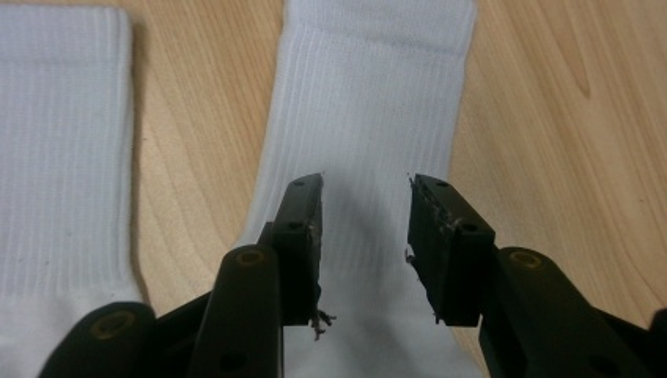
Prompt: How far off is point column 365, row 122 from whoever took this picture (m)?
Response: 0.130

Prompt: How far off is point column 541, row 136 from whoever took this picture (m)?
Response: 0.137

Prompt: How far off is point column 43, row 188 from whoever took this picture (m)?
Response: 0.118

